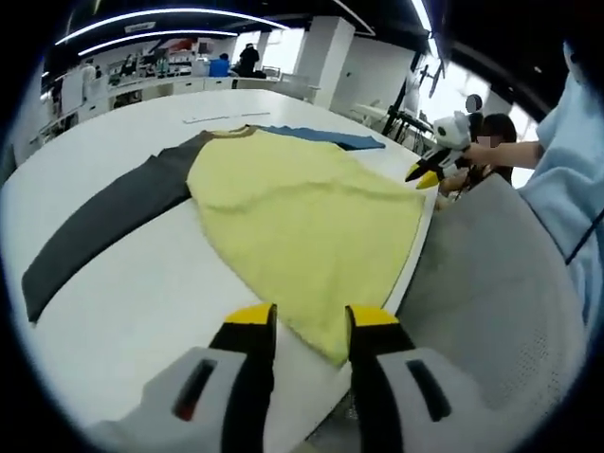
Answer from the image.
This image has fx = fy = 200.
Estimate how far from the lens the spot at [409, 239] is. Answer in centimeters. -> 25.8 centimeters
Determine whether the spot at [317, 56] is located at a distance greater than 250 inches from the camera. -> No
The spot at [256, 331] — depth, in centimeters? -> 8.4 centimeters
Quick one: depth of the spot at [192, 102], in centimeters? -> 57.7 centimeters
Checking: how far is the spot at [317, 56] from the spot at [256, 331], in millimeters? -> 4631 millimeters
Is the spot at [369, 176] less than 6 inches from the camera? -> No
